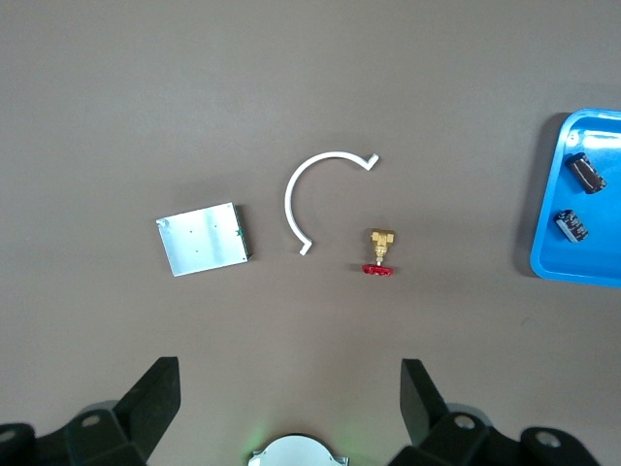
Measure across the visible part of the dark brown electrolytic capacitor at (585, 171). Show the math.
Physical span ≈ 6.7 cm
Edges: (573, 155), (599, 191)
Span in pixels = √((599 − 573)² + (191 − 155)²) = 44 px
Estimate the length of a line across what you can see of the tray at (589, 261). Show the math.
Physical span ≈ 26.4 cm
Edges: (575, 112), (575, 282)
Span in pixels = 282 − 112 = 170 px
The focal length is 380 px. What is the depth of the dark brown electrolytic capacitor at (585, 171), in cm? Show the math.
Distance = focal length × physical span / span in pixels = 380 × 6.7 / 44 = 57.9 cm
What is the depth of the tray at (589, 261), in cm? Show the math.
Distance = focal length × physical span / span in pixels = 380 × 26.4 / 170 = 59.0 cm
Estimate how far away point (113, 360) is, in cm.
70.5
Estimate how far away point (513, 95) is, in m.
0.575
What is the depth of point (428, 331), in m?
0.662
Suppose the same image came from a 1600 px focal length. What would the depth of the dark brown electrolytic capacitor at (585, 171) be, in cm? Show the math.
Distance = focal length × physical span / span in pixels = 1600 × 6.7 / 44 = 243.6 cm
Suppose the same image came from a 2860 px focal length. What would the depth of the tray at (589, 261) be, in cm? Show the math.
Distance = focal length × physical span / span in pixels = 2860 × 26.4 / 170 = 444.1 cm
